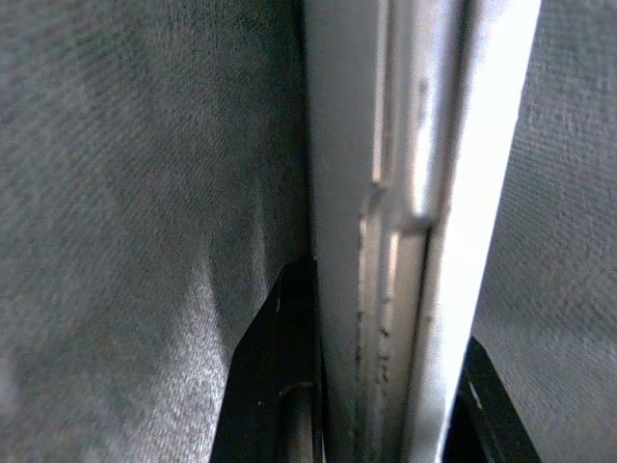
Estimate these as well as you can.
How far from the point at (279, 285) is the point at (170, 304), in centimetres? -> 2.9 centimetres.
In three-dimensional space, how far apart are the point at (323, 349) and the point at (209, 256), in centimetres? -> 4.2 centimetres.
Estimate the camera's range to the point at (170, 304). [centimetres] -> 9.0 centimetres.
What's the distance between the point at (68, 381) and the point at (259, 404), in centimetres? -> 4.3 centimetres.
Quick one: depth of the point at (68, 381), in centimetres? -> 7.5 centimetres.
Estimate the camera's range to the point at (302, 339). [centimetres] -> 6.6 centimetres.
What's the camera depth reading for the point at (279, 285), in centimetres? -> 8.0 centimetres.
